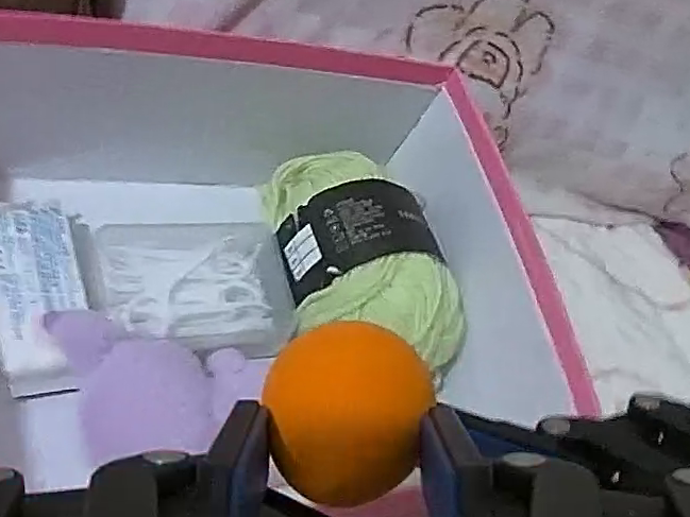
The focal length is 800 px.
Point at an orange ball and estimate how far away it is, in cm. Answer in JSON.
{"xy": [347, 414], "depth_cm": 15.1}
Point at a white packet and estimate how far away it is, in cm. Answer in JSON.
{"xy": [33, 287], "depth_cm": 32.8}
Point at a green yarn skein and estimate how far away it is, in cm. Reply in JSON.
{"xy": [373, 265], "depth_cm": 35.1}
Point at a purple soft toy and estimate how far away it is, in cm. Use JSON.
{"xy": [139, 382], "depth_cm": 30.9}
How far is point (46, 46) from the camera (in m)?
0.312
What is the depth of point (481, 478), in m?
0.111
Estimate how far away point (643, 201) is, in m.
0.551
